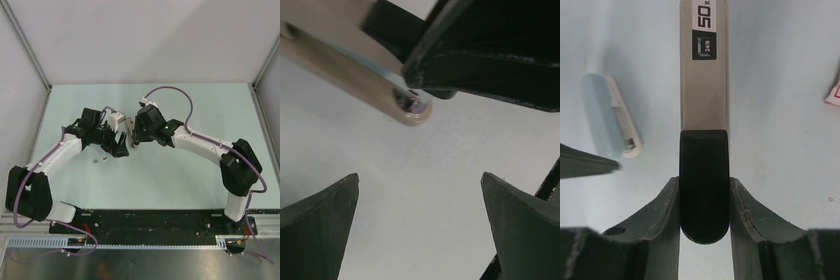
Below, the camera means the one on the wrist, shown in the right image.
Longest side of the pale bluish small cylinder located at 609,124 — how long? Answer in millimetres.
104 mm
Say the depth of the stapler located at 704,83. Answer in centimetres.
13 cm
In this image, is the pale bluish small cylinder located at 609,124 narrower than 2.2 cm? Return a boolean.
false
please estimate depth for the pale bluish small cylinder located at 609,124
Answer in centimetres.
28 cm
